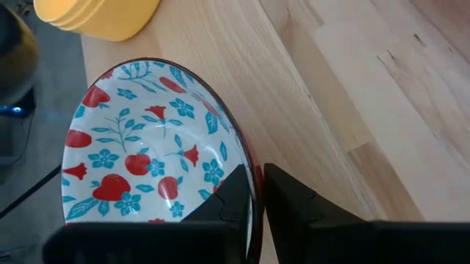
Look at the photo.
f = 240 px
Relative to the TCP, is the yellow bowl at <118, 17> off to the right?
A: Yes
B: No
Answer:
B: No
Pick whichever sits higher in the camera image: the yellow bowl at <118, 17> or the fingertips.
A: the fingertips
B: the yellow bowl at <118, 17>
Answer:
B: the yellow bowl at <118, 17>
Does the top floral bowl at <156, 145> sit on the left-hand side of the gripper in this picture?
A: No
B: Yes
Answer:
B: Yes
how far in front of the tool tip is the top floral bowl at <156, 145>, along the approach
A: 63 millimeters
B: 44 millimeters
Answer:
B: 44 millimeters
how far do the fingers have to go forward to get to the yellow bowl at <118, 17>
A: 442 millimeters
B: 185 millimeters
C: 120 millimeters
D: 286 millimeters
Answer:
C: 120 millimeters
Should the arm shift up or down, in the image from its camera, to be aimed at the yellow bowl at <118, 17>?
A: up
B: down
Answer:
A: up
